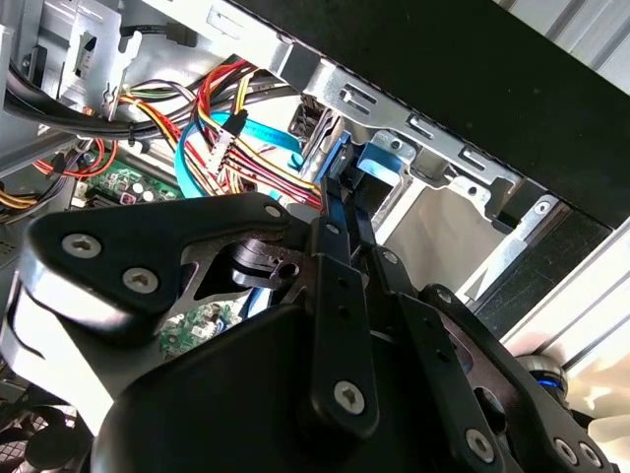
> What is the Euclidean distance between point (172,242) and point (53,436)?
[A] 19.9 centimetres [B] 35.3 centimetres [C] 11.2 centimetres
B
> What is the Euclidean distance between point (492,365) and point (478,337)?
1.0 centimetres
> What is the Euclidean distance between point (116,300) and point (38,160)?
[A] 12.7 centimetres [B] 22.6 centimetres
B
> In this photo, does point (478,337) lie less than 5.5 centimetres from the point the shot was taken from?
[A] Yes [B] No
B
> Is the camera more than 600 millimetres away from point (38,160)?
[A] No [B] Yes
A
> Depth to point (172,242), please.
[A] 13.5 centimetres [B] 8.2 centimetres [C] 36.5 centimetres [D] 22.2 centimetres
B
